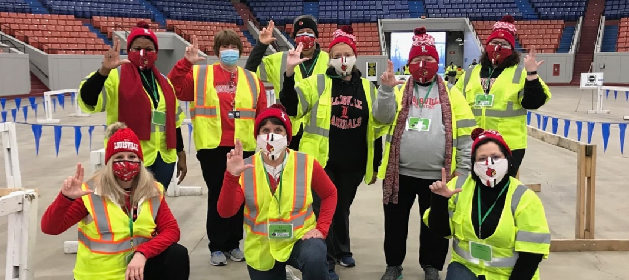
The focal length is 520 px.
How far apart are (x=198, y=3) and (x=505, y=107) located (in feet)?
92.7

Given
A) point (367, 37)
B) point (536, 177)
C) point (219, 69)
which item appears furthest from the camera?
point (367, 37)

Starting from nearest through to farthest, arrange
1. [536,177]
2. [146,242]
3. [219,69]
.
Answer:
[146,242]
[219,69]
[536,177]

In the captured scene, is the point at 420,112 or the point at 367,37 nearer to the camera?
the point at 420,112

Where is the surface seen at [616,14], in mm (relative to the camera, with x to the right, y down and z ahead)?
(16313, -6783, 28281)

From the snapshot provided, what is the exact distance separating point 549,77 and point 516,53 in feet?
81.4

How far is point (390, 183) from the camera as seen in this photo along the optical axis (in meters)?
3.49

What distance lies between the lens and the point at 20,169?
25.6 feet

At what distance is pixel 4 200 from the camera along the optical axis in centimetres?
269

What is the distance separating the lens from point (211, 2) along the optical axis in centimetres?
3072

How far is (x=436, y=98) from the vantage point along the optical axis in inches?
135

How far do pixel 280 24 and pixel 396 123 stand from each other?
2653cm

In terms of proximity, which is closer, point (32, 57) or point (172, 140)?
point (172, 140)

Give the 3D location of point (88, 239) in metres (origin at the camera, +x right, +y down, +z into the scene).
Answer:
(-1.16, 0.51, 2.68)

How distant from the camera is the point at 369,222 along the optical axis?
17.3 ft

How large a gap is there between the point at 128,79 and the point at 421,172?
2.02 metres

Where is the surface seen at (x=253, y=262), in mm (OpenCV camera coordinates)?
(-347, 695, 2982)

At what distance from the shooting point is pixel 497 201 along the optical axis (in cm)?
276

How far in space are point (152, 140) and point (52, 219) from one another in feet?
3.56

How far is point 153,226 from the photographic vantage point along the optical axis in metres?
2.81

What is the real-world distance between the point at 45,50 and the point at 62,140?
40.5ft

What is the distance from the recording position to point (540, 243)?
2.64 m

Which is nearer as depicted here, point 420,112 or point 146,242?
point 146,242
